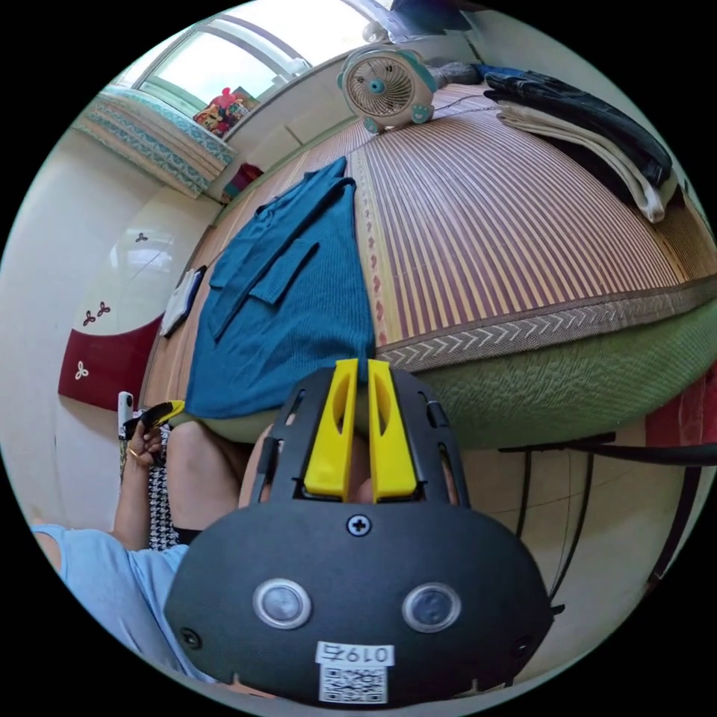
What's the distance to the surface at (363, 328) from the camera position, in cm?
Looks like 36.1 cm.
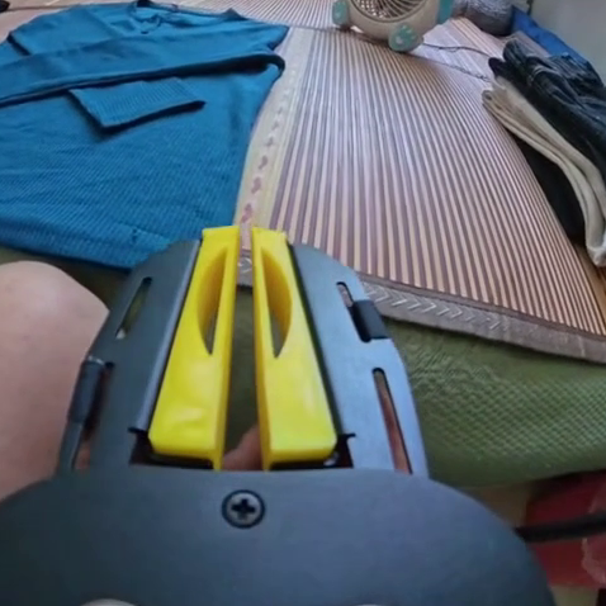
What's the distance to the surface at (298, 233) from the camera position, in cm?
Looks like 48.2 cm.
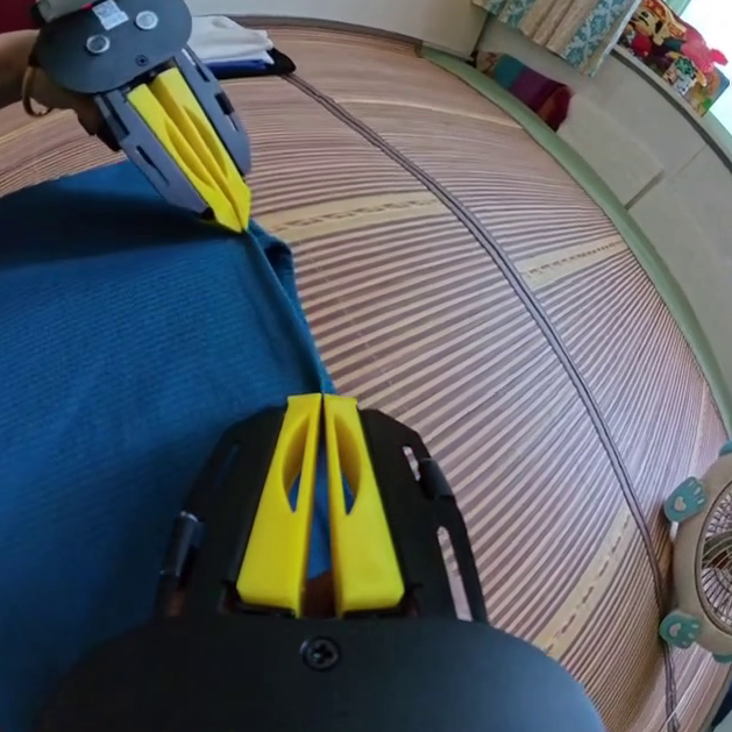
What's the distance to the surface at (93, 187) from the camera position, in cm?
Looks like 34.1 cm.
